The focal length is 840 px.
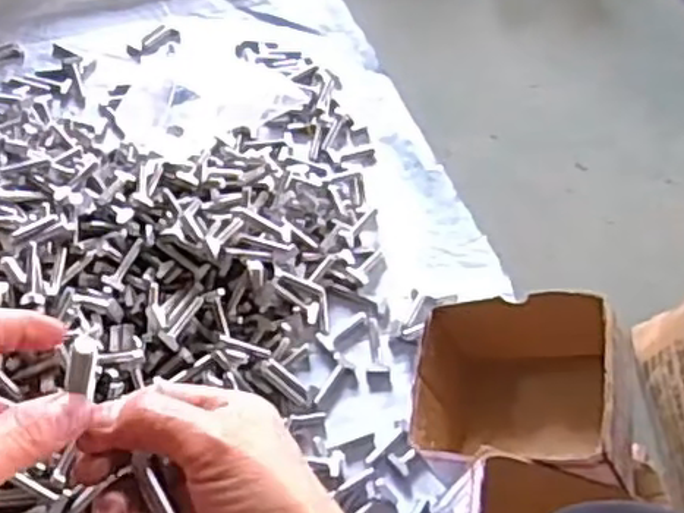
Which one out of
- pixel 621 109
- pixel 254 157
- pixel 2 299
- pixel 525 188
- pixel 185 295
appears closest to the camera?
pixel 2 299

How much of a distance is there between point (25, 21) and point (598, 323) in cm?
69.4

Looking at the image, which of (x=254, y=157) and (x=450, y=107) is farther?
(x=450, y=107)

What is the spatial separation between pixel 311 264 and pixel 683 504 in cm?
36.0

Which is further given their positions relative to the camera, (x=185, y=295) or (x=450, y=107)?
(x=450, y=107)

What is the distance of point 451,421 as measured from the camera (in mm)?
753

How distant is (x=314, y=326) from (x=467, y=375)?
0.140 meters

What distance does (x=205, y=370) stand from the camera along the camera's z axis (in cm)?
71.5

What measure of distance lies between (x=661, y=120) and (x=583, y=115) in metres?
0.099

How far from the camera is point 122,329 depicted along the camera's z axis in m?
0.709

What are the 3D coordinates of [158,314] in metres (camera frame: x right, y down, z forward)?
(-0.157, 0.049, 0.708)

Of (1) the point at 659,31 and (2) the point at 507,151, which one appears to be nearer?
(2) the point at 507,151

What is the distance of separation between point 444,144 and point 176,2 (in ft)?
1.215

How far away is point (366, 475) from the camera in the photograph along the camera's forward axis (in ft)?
2.379

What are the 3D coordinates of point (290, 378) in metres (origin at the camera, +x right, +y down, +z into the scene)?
(-0.047, 0.105, 0.744)

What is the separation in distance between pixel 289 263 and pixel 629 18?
1.999ft

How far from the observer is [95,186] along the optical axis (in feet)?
2.482

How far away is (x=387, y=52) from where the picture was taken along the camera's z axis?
100.6 cm

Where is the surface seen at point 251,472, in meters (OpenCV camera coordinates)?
(-0.032, 0.073, 0.295)

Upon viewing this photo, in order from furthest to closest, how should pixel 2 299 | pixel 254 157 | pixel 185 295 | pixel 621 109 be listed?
1. pixel 621 109
2. pixel 254 157
3. pixel 185 295
4. pixel 2 299

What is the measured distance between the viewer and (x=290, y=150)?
2.950ft

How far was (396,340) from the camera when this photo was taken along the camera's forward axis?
80.0cm

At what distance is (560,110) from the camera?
1.026m
